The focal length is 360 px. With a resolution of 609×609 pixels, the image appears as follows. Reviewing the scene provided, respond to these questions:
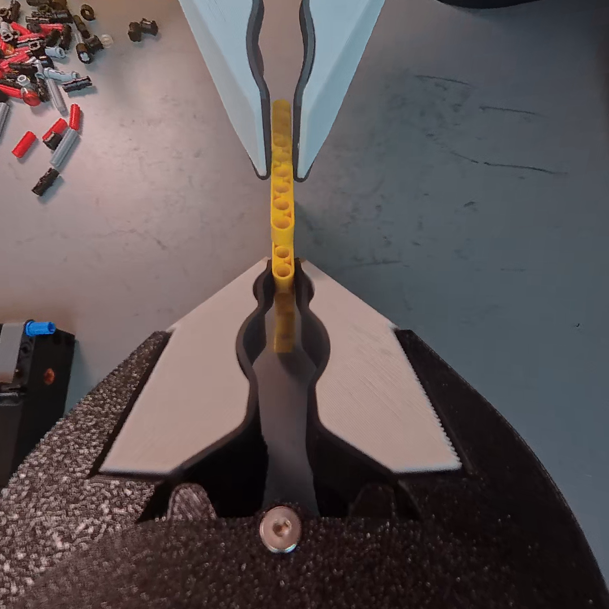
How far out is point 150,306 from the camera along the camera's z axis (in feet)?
0.545

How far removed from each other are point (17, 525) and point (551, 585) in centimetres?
7.9

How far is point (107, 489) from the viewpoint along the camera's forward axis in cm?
6.0

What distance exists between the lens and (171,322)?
0.538 feet

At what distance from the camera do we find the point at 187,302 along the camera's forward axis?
0.548ft

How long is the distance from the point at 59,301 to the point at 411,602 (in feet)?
0.593

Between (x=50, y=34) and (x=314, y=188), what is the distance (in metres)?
0.194

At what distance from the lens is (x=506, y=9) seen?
0.743 feet

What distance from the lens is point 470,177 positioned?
0.618ft

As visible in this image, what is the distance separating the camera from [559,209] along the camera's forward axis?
18.2 cm

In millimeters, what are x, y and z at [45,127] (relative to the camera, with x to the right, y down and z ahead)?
(-148, -100, 198)

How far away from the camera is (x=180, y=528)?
52mm

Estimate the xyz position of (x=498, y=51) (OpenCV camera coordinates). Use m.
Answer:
(0.113, -0.149, 0.215)

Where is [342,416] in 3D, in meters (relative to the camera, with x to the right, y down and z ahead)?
(0.008, 0.023, 0.074)

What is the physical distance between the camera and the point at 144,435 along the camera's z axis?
0.068 m
